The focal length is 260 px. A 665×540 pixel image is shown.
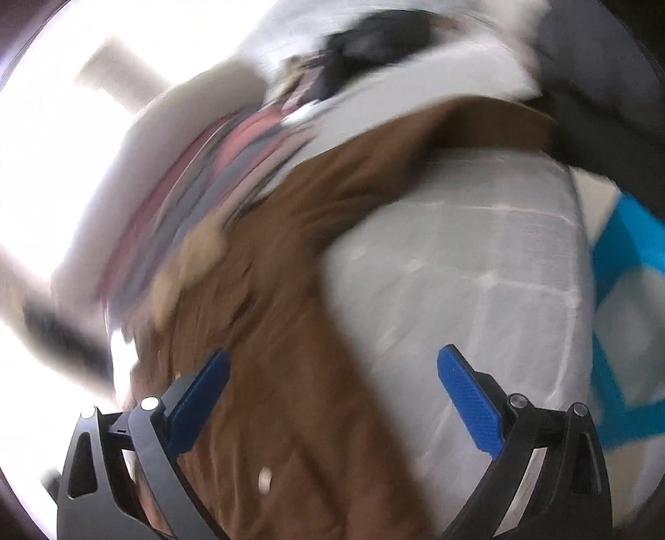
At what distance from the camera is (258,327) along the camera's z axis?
27.9 cm

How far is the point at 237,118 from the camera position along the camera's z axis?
55.6cm

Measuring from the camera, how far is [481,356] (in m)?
0.14

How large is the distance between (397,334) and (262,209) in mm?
346

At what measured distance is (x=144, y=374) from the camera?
18.42 inches

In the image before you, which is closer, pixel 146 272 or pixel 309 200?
pixel 309 200

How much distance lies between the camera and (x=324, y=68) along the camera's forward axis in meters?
0.73

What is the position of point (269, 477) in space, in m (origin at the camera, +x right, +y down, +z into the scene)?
(-0.054, 0.168, 0.168)

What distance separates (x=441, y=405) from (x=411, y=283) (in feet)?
0.33

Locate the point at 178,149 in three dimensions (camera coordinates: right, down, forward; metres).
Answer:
(-0.406, -0.346, 0.523)

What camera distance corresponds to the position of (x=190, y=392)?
77 millimetres

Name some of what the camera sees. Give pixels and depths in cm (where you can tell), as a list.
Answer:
- grey quilted bedspread (457, 270): 18.3 cm
- blue stool (624, 312)

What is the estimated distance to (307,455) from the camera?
0.537 feet

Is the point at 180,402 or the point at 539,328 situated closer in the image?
the point at 180,402

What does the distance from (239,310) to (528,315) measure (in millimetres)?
313

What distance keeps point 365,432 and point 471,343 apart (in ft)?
0.31

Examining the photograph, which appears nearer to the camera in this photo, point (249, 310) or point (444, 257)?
point (444, 257)

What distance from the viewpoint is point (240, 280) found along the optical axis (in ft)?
1.18
